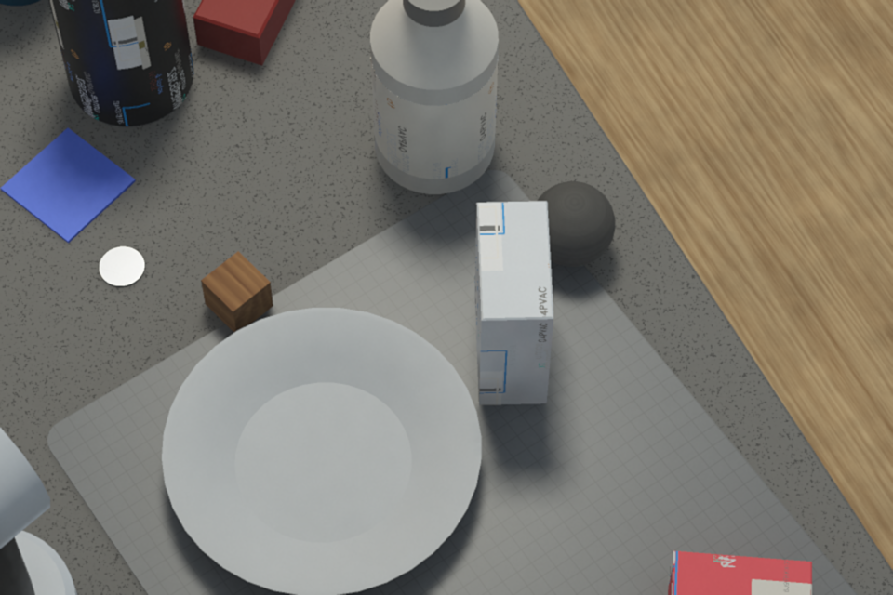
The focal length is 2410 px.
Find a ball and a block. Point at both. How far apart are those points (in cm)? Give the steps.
Ball: pixel (578, 223), depth ≈ 118.3 cm
Block: pixel (237, 292), depth ≈ 118.2 cm
Gap in the image plane ≈ 17.1 cm
Depth gap = 118.3 − 118.2 = 0.1 cm
Total distance = √(gap in the image plane² + depth gap²) = √(17.1² + 0.1²) = 17.1 cm
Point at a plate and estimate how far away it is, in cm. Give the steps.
Location: (321, 451)
Opposite edges: (162, 451), (480, 451)
Span in the image = 480 − 162 = 318 px
Real span ≈ 15.1 cm
Depth = focal length × real span / span in the image = 2410 × 15.1 / 318 = 114.4 cm
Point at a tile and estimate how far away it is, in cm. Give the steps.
Location: (68, 185)
Opposite edges: (34, 215), (101, 153)
Span in the image = √((101 − 34)² + (215 − 153)²) = 91 px
Real span ≈ 4.8 cm
Depth = focal length × real span / span in the image = 2410 × 4.8 / 91 = 127.1 cm
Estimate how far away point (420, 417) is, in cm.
116.6
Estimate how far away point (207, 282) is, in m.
1.185
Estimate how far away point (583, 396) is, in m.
1.181
